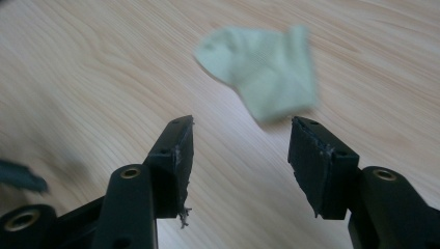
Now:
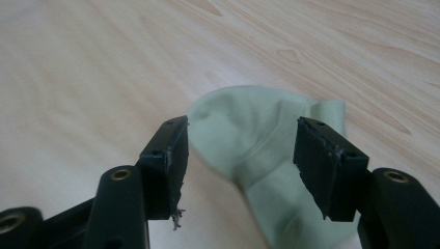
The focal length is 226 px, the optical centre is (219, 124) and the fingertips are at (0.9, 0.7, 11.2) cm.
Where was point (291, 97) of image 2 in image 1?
[271, 32]
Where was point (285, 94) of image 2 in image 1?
[268, 30]
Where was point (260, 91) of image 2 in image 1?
[250, 29]
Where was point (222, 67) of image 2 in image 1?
[222, 19]
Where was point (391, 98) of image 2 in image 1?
[346, 31]
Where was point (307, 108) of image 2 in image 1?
[283, 37]
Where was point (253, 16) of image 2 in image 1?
out of view
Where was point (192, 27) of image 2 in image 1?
out of view
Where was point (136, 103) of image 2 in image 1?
[163, 45]
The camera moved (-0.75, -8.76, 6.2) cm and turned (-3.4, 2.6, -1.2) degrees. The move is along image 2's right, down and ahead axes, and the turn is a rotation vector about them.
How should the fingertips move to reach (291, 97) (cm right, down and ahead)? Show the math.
Same point in image 1: (271, 32)
Lens distortion: small
Corrected for the turn = (271, 32) rotated by (3.4, -2.6, 1.2) degrees = (264, 18)
Disparity in y = 18 − 97 = -79 px
Pixels from centre = 18 − 124 = -106 px
Depth = (focal length × move down − pixels from centre × move ahead) / disparity = (226 × (-8.76) − (-106) × 6.2) / (-79) = (-1979.76 − (-657.2)) / (-79) = -1322.56 / (-79) = 16.7 cm
Right of the camera = (x − centre x) × depth / focal length = (291 − 219) × 16.7 / 226 = 5.3 cm
Down from the camera = (y − centre y) × depth / focal length = (97 − 124) × 16.7 / 226 = -2.0 cm
Offset = (right, down, depth) − fingertips = (5.3, -2.0, 16.7) − (0.9, 0.7, 11.2) = (4.4, -2.7, 5.5) cm
Would closing now pinch that exact spot? no
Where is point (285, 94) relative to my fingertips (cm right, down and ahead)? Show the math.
Same point in image 1: (268, 30)
Lens distortion: small
Corrected for the turn = (268, 30) rotated by (3.4, -2.6, 1.2) degrees = (261, 16)
Disparity in y = 16 − 94 = -78 px
Pixels from centre = 16 − 124 = -108 px
Depth = (focal length × move down − pixels from centre × move ahead) / disparity = (226 × (-8.76) − (-108) × 6.2) / (-78) = (-1979.76 − (-669.6)) / (-78) = -1310.16 / (-78) = 16.8 cm
Right of the camera = (x − centre x) × depth / focal length = (285 − 219) × 16.8 / 226 = 4.9 cm
Down from the camera = (y − centre y) × depth / focal length = (94 − 124) × 16.8 / 226 = -2.2 cm
Offset = (right, down, depth) − fingertips = (4.9, -2.2, 16.8) − (0.9, 0.7, 11.2) = (4.0, -2.9, 5.6) cm
Would closing now pinch that exact spot? no
